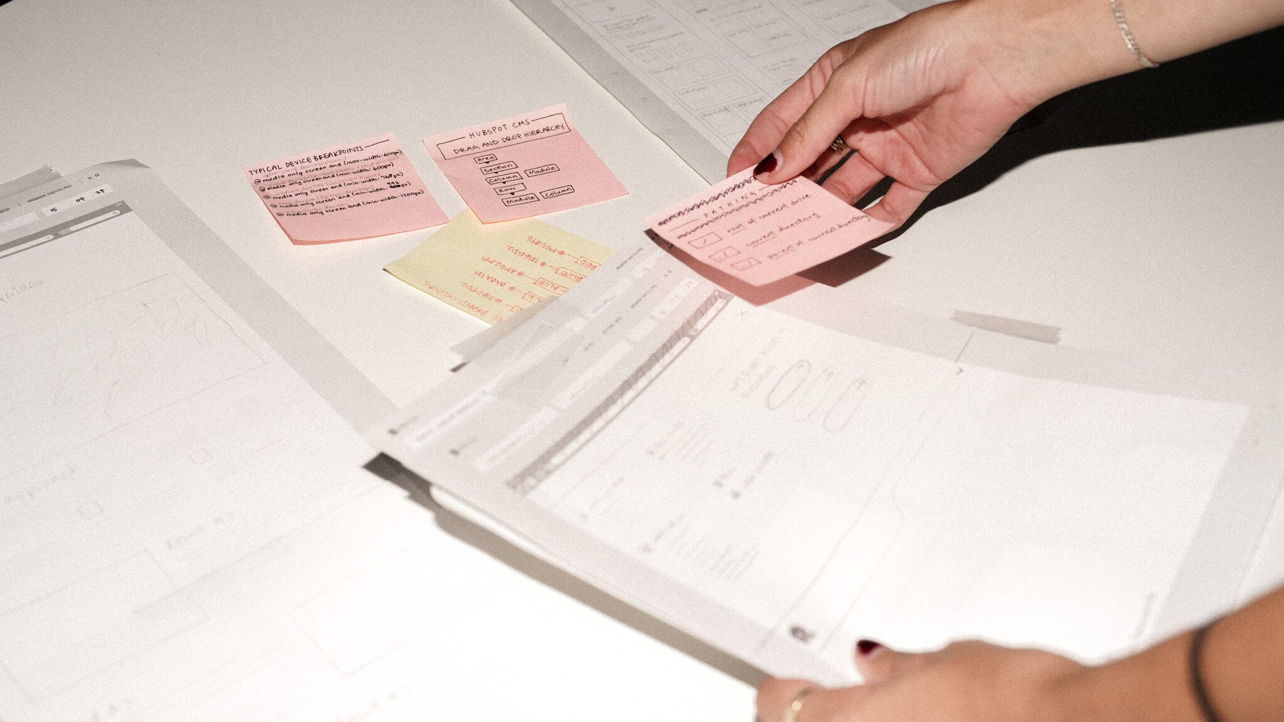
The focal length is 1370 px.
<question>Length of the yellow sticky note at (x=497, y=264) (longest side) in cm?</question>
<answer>8.7</answer>
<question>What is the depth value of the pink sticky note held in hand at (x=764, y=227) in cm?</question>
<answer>50.3</answer>
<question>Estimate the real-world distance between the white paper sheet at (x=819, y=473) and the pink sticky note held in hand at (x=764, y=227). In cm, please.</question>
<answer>11.1</answer>
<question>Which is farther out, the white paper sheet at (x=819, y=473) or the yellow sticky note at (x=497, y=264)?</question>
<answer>yellow sticky note</answer>
